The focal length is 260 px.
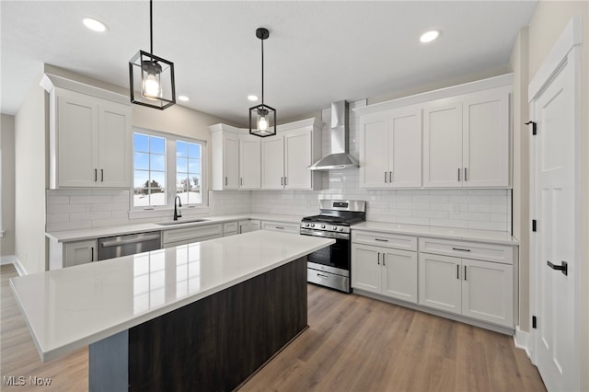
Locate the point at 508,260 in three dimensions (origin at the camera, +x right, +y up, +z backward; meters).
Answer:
(2.01, -0.61, -2.44)

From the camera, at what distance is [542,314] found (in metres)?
1.91

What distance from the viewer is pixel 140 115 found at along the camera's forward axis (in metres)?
3.69

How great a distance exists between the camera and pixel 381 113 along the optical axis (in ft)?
11.5

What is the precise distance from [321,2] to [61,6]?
1979 millimetres

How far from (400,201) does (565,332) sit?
7.57 feet

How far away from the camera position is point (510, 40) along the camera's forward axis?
2424 millimetres

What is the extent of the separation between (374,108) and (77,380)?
406 cm

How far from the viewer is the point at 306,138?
14.3ft

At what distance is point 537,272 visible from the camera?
200cm

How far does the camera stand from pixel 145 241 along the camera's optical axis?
125 inches

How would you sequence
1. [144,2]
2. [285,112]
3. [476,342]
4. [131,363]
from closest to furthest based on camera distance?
1. [131,363]
2. [144,2]
3. [476,342]
4. [285,112]

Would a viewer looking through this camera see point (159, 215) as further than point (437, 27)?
Yes

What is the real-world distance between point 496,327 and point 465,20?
283 centimetres

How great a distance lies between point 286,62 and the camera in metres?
2.84

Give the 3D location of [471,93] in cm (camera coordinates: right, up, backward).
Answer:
(195, 113, -285)

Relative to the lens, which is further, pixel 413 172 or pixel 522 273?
pixel 413 172

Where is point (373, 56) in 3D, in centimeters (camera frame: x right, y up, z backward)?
(83, 147, -273)

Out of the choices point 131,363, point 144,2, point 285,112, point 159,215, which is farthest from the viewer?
point 285,112

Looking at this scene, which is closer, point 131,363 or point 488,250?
point 131,363

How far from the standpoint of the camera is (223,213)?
4938 millimetres

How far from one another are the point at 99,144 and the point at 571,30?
4047 millimetres

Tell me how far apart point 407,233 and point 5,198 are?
6791 mm
